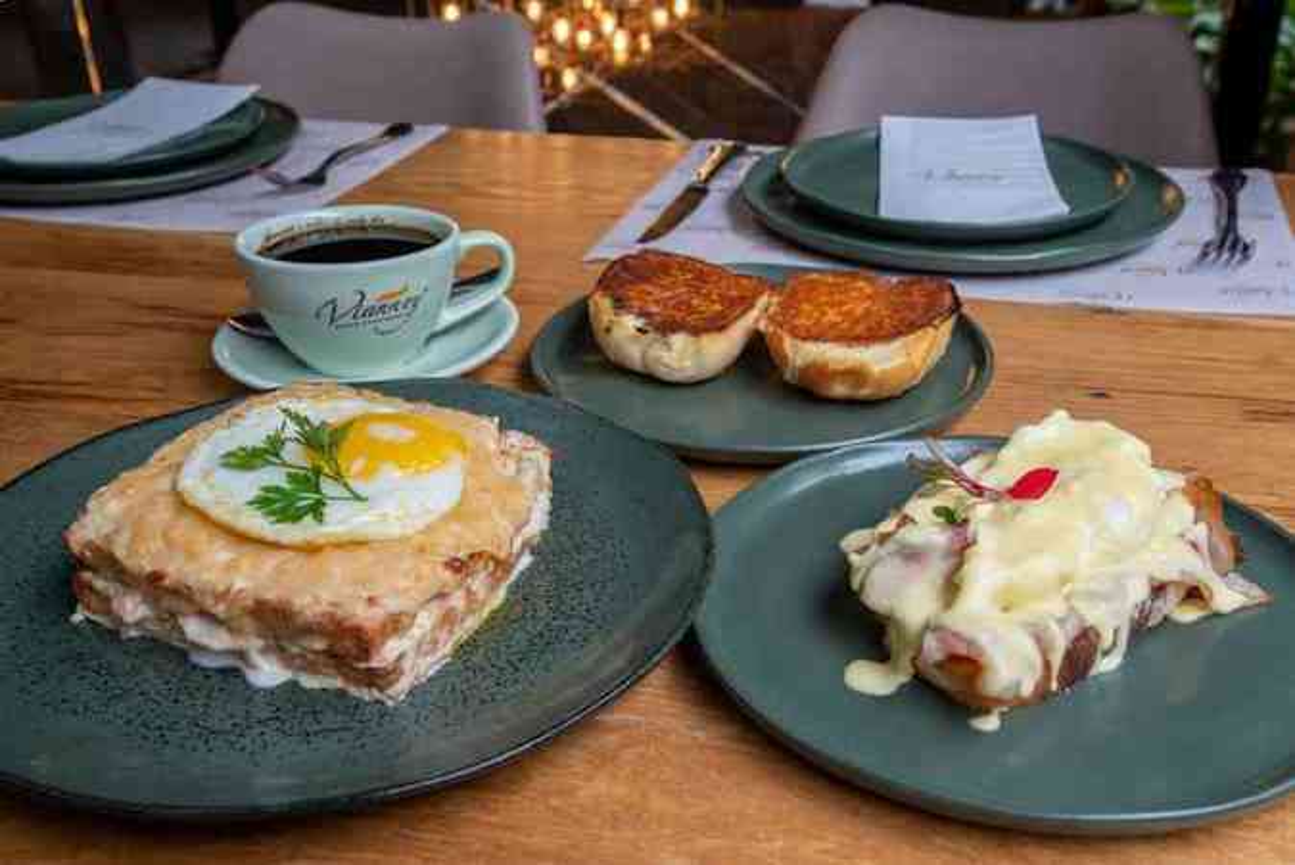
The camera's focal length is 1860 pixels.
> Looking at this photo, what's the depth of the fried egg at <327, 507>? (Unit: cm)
Approx. 64.8 cm
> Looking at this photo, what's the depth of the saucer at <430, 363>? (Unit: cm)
Approx. 88.0 cm
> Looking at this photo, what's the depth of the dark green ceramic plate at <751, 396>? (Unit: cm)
Approx. 83.6 cm
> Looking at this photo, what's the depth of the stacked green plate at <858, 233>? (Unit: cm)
Approx. 103.2 cm
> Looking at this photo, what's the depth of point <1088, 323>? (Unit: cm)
Approx. 93.2 cm
